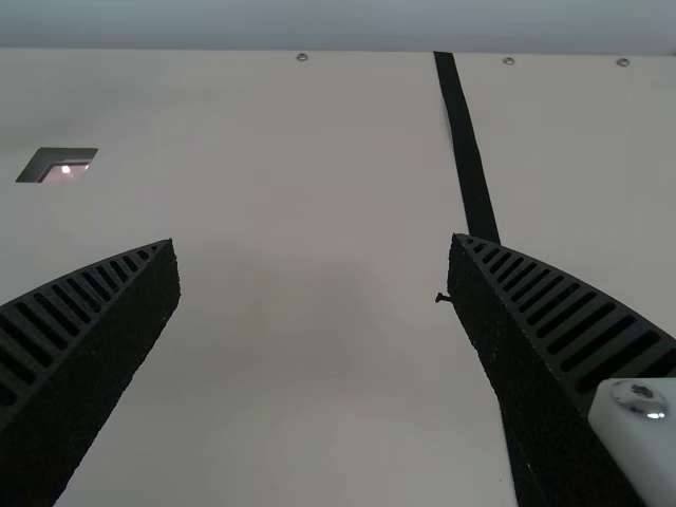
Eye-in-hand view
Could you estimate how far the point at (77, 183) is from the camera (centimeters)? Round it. Around 39 cm.
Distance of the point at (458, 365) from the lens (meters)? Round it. Around 0.28 m.
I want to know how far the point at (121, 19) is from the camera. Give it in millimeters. Around 559 mm.
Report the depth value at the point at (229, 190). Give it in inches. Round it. Around 15 in.
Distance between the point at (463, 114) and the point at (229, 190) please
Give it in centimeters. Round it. Around 26 cm.
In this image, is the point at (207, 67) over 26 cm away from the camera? Yes.
